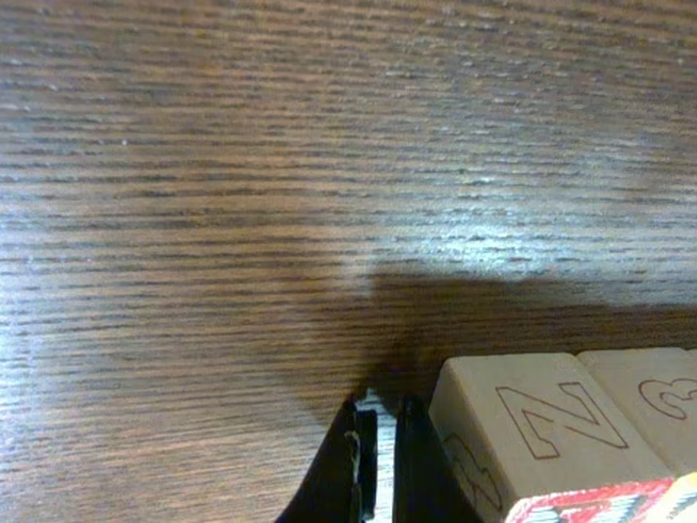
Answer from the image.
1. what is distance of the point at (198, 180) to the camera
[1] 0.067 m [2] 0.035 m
[1] 0.067 m
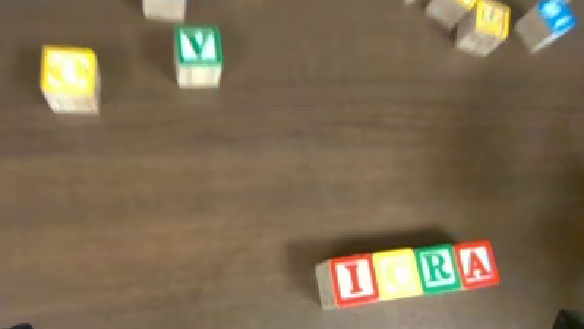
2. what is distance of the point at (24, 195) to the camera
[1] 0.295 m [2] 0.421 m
[1] 0.295 m
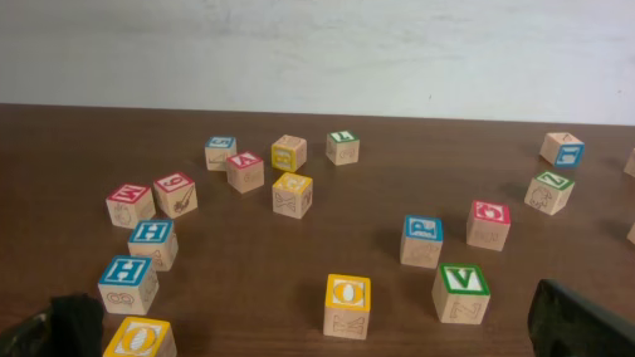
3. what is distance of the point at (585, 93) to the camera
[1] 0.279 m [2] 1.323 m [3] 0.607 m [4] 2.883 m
[3] 0.607 m
